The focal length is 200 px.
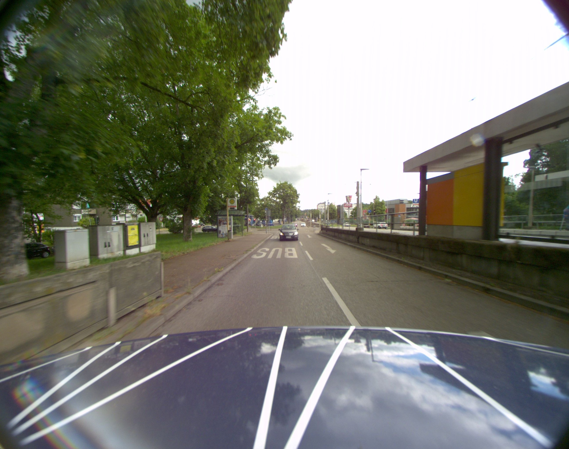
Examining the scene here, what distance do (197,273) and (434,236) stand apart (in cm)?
779

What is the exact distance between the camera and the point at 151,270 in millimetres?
3750

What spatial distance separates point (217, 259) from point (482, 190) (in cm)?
929

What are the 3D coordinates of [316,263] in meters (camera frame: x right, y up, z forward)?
(1.32, -1.57, 8.52)

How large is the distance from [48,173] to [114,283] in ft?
9.84

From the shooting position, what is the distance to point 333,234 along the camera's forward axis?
20.1 m

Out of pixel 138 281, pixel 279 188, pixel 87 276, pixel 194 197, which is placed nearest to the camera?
pixel 138 281

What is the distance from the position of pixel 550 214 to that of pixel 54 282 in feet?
211

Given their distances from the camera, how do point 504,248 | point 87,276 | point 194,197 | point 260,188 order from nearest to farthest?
point 504,248, point 87,276, point 194,197, point 260,188

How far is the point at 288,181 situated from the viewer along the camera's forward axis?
66776 millimetres

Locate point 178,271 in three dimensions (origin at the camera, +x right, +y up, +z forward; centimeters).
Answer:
(-357, -150, 664)

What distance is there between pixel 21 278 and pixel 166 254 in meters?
5.23

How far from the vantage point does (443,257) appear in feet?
19.4

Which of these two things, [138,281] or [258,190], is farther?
[258,190]

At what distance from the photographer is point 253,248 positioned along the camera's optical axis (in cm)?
1239

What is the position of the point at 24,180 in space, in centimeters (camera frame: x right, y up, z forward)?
(-450, 80, 344)

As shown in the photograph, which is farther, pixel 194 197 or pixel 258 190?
pixel 258 190

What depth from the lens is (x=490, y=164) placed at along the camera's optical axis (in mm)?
4591

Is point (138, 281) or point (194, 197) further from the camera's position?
point (194, 197)

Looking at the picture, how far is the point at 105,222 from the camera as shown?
45874mm

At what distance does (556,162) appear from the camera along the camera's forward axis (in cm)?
2250

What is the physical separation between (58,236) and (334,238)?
17152 millimetres

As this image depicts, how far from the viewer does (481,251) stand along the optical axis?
15.2 ft
